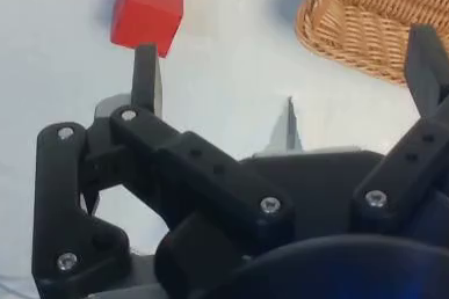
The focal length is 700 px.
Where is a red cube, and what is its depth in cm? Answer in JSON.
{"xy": [150, 6], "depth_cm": 56.7}
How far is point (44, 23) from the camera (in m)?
0.64
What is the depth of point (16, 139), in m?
0.74
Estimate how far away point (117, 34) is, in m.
0.59
